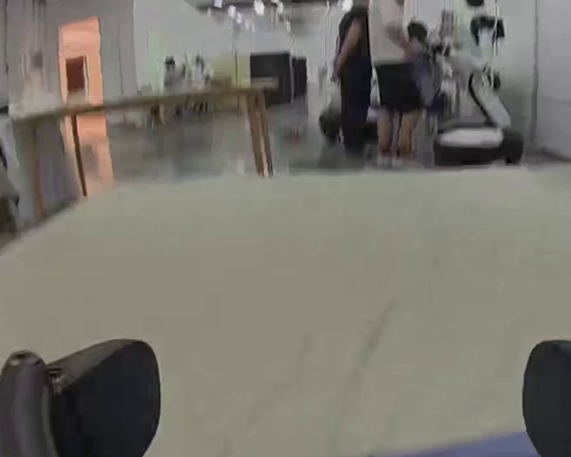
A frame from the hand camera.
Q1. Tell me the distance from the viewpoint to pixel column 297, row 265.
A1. 0.62 m

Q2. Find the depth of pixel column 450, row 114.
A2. 3.10 m

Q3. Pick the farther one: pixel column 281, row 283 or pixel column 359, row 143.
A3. pixel column 359, row 143

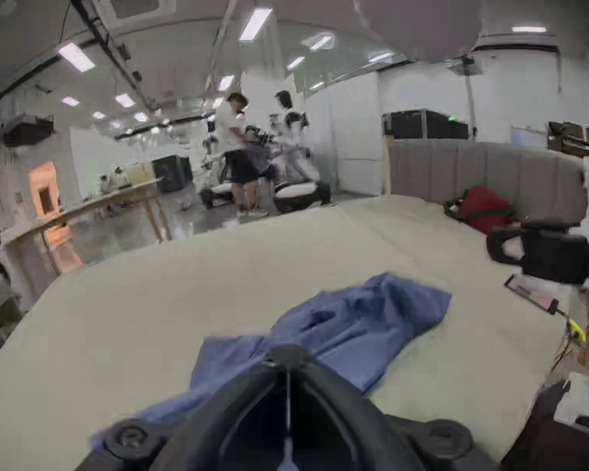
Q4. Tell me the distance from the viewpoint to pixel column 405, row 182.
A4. 1.19 m

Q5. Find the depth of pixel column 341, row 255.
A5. 0.65 m

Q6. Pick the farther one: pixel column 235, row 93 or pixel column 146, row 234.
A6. pixel column 146, row 234

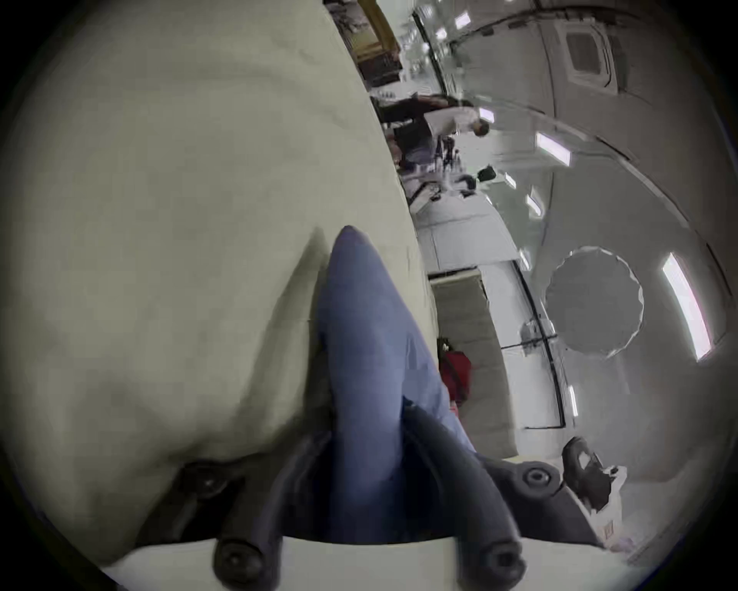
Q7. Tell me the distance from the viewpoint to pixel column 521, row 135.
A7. 3.82 m

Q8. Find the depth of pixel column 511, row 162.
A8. 4.45 m

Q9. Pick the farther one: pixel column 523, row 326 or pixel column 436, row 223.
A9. pixel column 523, row 326

